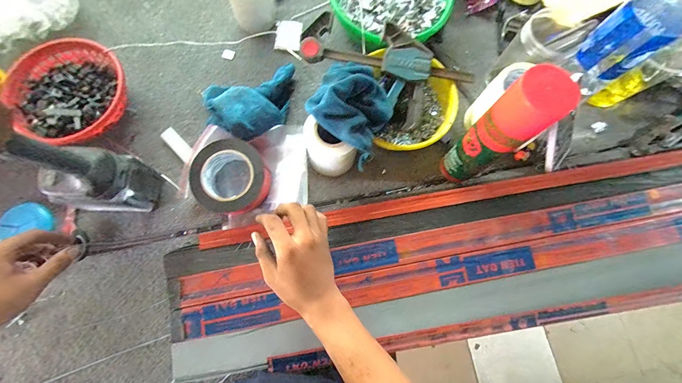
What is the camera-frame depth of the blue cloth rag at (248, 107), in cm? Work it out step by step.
Edges: (202, 97), (295, 71)
Actual size across the line of sight ≈ 17.2 cm
Apparent size = √((295 − 202)² + (97 − 71)²) = 97 px
Focal length ≈ 290 px
Depth = focal length × actual size / apparent size = 290 × 17.2 / 97 = 51.4 cm
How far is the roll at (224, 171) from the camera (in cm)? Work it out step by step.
Edges: (188, 176), (271, 176)
Actual size across the line of sight ≈ 13.8 cm
Apparent size = 271 − 188 = 83 px
Depth = focal length × actual size / apparent size = 290 × 13.8 / 83 = 48.2 cm
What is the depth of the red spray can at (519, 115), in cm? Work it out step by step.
Edges: (441, 171), (571, 75)
Actual size across the line of sight ≈ 23.2 cm
Apparent size = √((571 − 441)² + (171 − 75)²) = 162 px
Depth = focal length × actual size / apparent size = 290 × 23.2 / 162 = 41.5 cm
